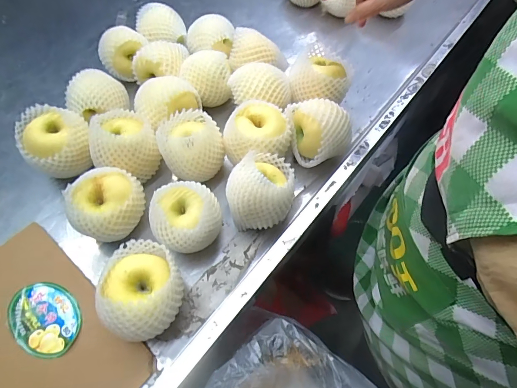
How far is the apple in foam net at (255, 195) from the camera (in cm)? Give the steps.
Edge pixels: (253, 150), (253, 229)
True size ≈ 10.4 cm
Size in pixels = 229 − 150 = 79 px
Focal length ≈ 340 px
Depth = focal length × true size / size in pixels = 340 × 10.4 / 79 = 44.8 cm
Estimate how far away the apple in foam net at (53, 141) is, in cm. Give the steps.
Edge pixels: (14, 138), (88, 138)
True size ≈ 10.8 cm
Size in pixels = 88 − 14 = 74 px
Depth = focal length × true size / size in pixels = 340 × 10.8 / 74 = 49.6 cm
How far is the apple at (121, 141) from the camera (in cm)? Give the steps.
Edge pixels: (132, 111), (133, 175)
True size ≈ 9.1 cm
Size in pixels = √((133 − 132)² + (175 − 111)²) = 64 px
Depth = focal length × true size / size in pixels = 340 × 9.1 / 64 = 48.3 cm
